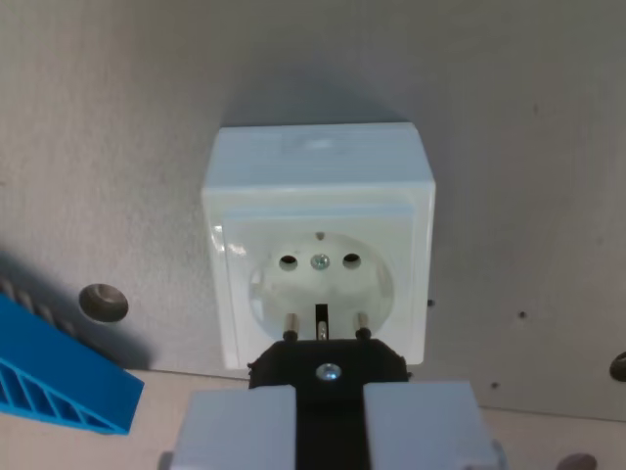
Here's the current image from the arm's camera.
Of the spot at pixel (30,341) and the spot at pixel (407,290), the spot at pixel (407,290) is higher.
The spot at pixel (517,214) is 0 millimeters above the work surface.
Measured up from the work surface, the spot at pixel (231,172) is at 37 millimeters.
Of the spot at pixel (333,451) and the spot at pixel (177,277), the spot at pixel (177,277) is lower.
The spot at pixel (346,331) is 43 millimeters above the work surface.
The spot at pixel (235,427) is 113 millimeters above the work surface.
